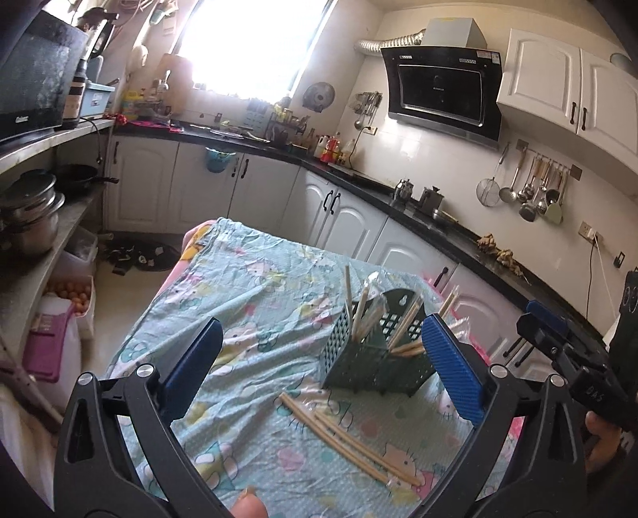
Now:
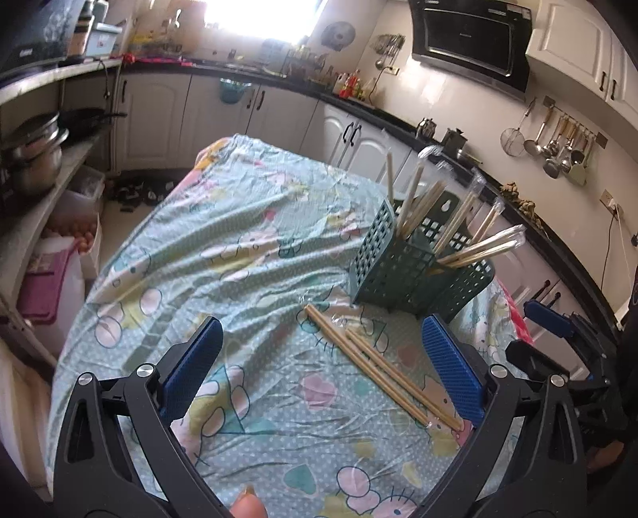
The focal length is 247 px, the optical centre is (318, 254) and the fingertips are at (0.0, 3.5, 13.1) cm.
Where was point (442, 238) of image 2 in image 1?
[396, 333]
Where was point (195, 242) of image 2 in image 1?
[186, 339]
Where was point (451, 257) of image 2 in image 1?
[407, 346]
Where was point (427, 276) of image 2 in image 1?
[384, 364]
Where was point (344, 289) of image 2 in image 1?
[314, 376]
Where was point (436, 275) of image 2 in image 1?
[394, 362]
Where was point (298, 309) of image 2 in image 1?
[275, 397]
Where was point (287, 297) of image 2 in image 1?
[265, 387]
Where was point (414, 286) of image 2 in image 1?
[377, 368]
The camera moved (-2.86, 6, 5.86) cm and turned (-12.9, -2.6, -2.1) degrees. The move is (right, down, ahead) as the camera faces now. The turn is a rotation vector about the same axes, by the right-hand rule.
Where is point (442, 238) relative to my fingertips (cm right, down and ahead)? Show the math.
Match in image 1: (396, 333)
Lens distortion: too large to triangulate
Depth by eye ≈ 24.8 cm
Right of the camera ≈ 13.7 cm
Down from the camera ≈ -1.7 cm
Offset = (right, down, depth) - fingertips = (13.7, -1.7, 24.8) - (0.0, 3.5, 13.1) = (13.7, -5.2, 11.7) cm
Would closing now pinch that exact spot? no
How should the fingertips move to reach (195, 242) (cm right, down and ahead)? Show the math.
Match in image 1: (186, 339)
Lens distortion: too large to triangulate
Depth by eye ≈ 27.6 cm
Right of the camera ≈ -15.2 cm
Down from the camera ≈ -1.5 cm
Offset = (right, down, depth) - fingertips = (-15.2, -1.5, 27.6) - (0.0, 3.5, 13.1) = (-15.2, -5.0, 14.5) cm
Would closing now pinch that exact spot? no
